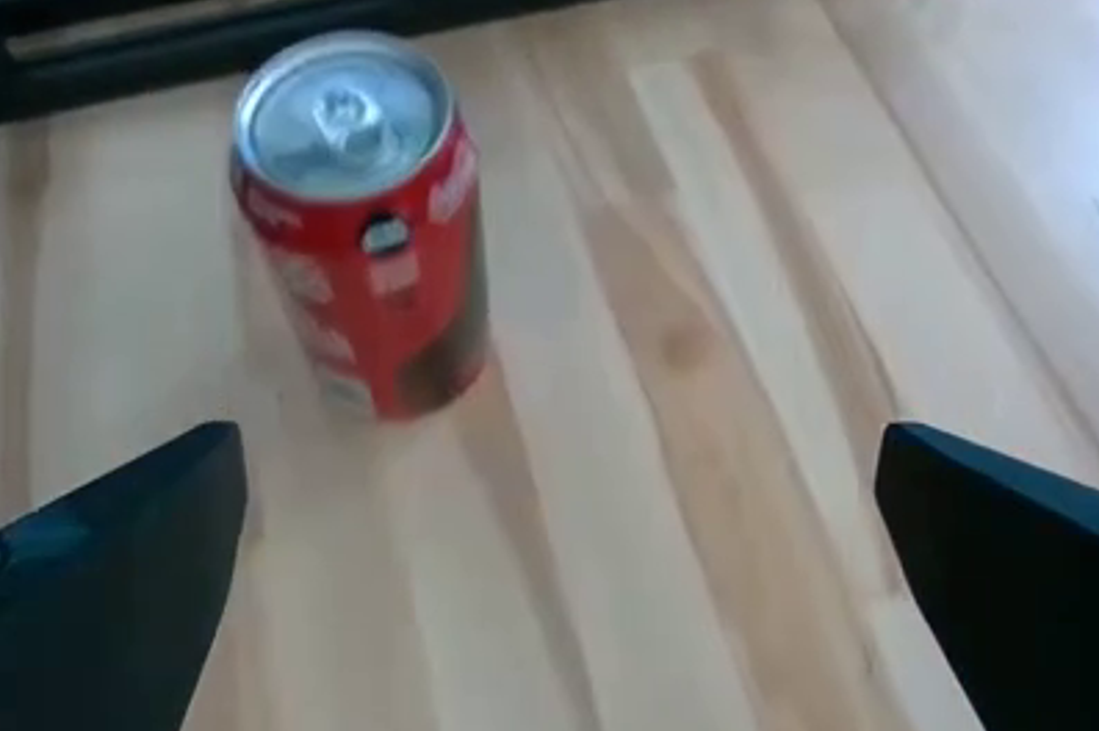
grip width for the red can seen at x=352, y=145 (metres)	0.059
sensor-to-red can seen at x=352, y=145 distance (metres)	0.220
